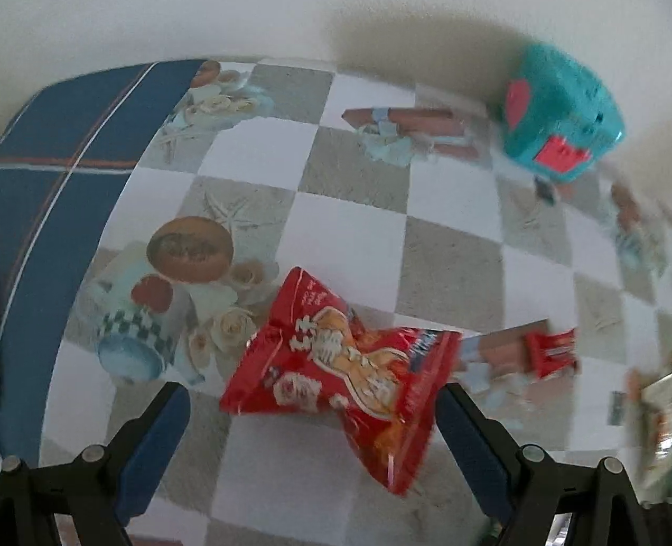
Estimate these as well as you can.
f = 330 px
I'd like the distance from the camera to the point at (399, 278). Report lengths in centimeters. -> about 17.5 cm
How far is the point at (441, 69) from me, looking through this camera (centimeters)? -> about 23.5 cm
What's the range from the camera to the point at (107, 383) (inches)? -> about 5.3 in
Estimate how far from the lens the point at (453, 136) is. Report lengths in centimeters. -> about 22.7 cm
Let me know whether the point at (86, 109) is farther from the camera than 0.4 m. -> nope
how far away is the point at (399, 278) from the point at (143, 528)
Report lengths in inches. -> about 7.8 in
